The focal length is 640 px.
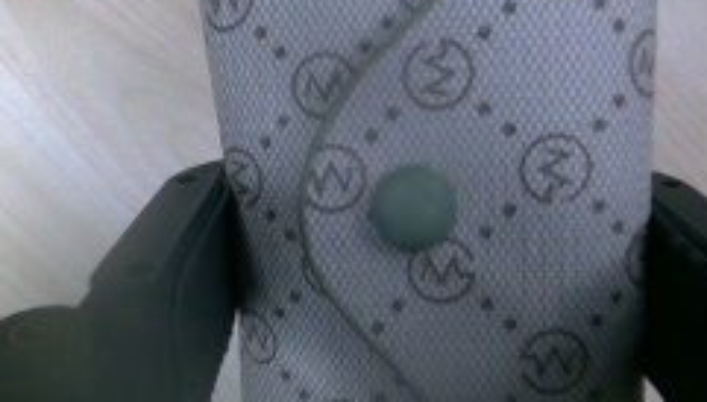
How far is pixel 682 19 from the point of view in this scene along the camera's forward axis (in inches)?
5.28

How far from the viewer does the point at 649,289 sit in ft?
0.273

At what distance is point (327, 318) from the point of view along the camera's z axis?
85 millimetres

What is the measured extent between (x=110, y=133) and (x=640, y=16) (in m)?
0.122

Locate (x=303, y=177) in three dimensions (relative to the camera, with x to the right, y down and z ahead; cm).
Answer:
(-0.6, -0.3, 7.9)

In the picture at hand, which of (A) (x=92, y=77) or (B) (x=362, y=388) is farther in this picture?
(A) (x=92, y=77)

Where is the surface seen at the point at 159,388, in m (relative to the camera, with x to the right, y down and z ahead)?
(-0.021, 0.020, 0.070)

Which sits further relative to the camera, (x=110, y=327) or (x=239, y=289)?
(x=239, y=289)

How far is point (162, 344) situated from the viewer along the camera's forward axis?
0.069 metres

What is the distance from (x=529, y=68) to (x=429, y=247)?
0.080ft

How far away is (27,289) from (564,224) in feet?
0.475

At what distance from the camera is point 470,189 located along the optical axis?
76mm

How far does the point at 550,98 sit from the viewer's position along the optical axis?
2.85 inches

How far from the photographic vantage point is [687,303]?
0.246 ft

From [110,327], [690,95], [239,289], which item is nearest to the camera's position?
[110,327]

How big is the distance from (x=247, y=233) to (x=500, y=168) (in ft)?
0.113

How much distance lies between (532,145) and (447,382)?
0.032 meters

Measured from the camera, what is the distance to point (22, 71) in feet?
0.490

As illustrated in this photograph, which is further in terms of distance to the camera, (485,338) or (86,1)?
(86,1)

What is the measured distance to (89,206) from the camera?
0.159 m

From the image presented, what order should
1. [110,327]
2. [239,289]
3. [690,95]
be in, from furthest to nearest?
[690,95] > [239,289] > [110,327]

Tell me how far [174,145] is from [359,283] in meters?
0.087

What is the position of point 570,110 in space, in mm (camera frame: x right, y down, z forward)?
(25, -11, 73)
